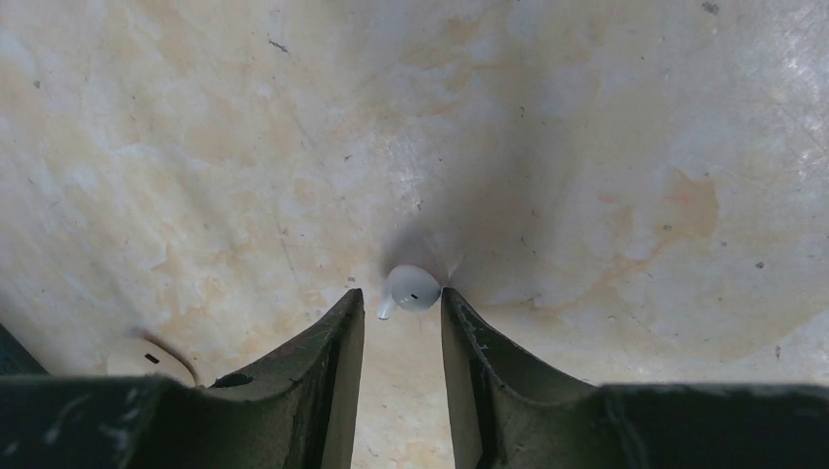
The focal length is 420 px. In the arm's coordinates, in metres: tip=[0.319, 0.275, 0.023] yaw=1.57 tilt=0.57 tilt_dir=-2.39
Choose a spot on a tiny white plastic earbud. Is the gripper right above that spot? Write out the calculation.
Tiny white plastic earbud: pixel (413, 287)
Spot straight below the gripper: (408, 289)
Gap right in the image ~ 0.001 m
Gap up in the image ~ 0.001 m
Image right, in the arm's axes = (cos(yaw), sin(yaw)) = (cos(1.57), sin(1.57)) = (0.001, 1.000)
Image up, in the arm's axes = (-sin(yaw), cos(yaw)) = (-1.000, 0.001)
Move = gap right * image right + gap up * image up = 0.001 * (0.001, 1.000) + 0.001 * (-1.000, 0.001) = (-0.001, 0.001) m
Goal = tip + move = (0.319, 0.275) + (-0.001, 0.001) = (0.318, 0.276) m
Distance to move = sqrt((-0.001)**2 + 0.001**2) = 0.001 m
Lined up (within 0.02 m)? 0.001 < 0.02, so yes
